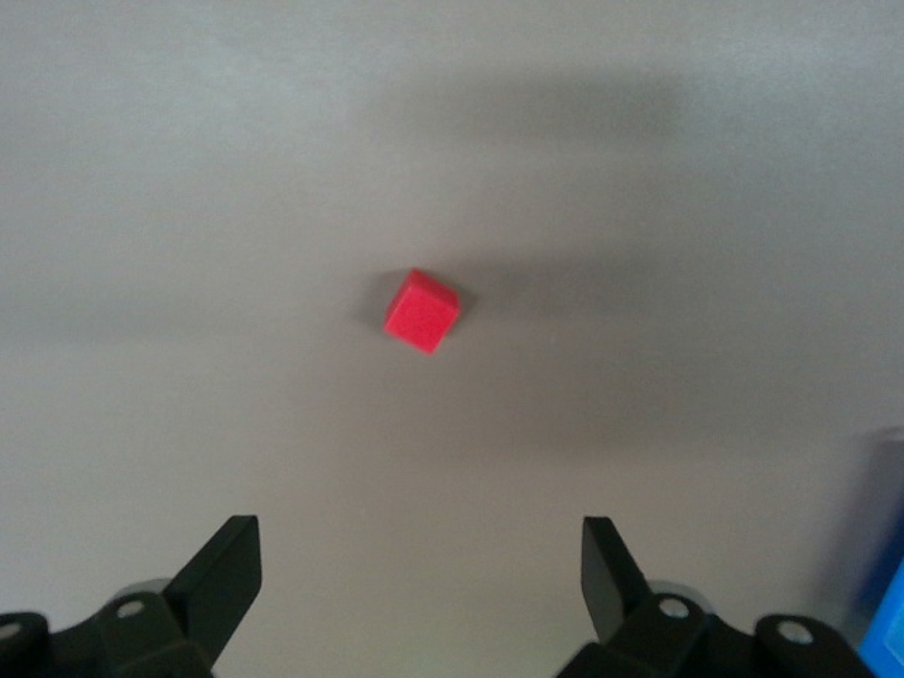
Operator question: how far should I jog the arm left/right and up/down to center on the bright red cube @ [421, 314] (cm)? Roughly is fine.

left: 1, up: 7

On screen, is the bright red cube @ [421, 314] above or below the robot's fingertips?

above

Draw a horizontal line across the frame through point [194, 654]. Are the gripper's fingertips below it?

no

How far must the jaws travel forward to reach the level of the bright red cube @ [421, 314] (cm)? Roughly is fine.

18

